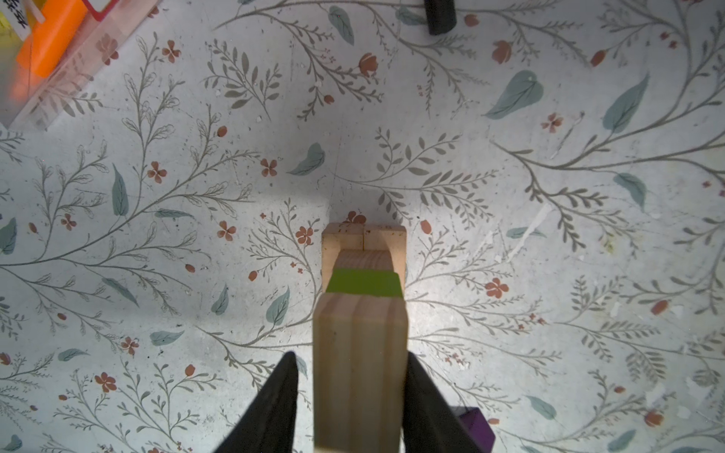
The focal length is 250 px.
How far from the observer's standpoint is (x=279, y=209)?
0.178 m

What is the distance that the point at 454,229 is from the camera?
0.169 meters

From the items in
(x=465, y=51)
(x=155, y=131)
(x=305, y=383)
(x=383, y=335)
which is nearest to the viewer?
(x=383, y=335)

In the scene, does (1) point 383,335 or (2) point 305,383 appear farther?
(2) point 305,383

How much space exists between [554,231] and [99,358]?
36.6cm

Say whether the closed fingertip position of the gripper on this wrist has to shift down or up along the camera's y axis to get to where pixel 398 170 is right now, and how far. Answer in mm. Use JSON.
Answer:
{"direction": "up", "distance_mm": 82}

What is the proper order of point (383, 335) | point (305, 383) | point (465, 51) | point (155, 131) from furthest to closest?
point (305, 383) → point (155, 131) → point (465, 51) → point (383, 335)

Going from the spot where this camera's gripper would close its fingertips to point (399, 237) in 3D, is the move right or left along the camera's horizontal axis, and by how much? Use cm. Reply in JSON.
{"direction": "right", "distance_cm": 2.9}

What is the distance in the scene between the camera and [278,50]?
6.29 inches

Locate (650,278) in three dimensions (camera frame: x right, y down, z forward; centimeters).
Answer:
(19.2, 3.4, 16.2)

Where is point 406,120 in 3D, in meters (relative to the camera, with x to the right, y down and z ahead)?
(0.036, -0.059, 0.160)

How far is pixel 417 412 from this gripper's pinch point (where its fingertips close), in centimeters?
2.8

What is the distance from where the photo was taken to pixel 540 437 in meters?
0.190

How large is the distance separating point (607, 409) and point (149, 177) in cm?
36.3

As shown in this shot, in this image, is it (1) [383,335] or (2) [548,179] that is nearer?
(1) [383,335]

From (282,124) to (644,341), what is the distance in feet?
0.906

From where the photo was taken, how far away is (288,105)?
0.542 feet

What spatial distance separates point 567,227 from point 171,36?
279 millimetres

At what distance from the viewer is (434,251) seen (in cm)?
17.3

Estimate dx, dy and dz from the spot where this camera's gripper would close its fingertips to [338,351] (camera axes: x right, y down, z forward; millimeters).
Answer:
(-2, -13, -17)

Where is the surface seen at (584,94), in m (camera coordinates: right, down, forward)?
(0.137, -0.069, 0.147)

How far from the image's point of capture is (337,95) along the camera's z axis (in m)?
0.161

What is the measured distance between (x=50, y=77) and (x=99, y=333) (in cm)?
18.5

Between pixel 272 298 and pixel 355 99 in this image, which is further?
pixel 272 298

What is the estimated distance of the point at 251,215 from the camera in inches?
7.13

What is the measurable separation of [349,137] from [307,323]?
0.428 ft

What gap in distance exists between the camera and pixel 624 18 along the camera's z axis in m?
0.139
